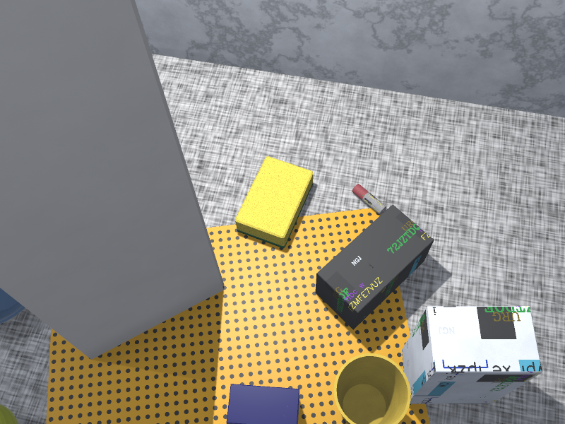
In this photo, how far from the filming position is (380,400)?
27.84 inches

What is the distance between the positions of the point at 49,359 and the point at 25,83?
480 mm

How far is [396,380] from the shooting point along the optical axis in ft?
2.150

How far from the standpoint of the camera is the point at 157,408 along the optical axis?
2.339 ft

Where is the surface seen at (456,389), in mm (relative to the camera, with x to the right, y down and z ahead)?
(179, 182, 629)

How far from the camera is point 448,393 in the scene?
25.57 inches

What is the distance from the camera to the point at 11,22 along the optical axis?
1.050 ft

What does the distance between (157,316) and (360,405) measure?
26.2 cm

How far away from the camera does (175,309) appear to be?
0.749 metres

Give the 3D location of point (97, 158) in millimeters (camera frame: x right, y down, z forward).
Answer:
(-134, -39, 444)

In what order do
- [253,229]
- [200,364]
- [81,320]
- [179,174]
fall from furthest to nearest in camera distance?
[253,229]
[200,364]
[81,320]
[179,174]

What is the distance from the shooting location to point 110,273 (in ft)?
1.944

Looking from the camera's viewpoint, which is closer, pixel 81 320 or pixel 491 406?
pixel 81 320

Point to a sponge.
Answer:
[275,201]

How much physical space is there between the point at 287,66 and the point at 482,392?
623mm

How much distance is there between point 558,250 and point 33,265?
24.88 inches

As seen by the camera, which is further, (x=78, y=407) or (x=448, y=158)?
(x=448, y=158)

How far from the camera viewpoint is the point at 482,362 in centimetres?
56.3
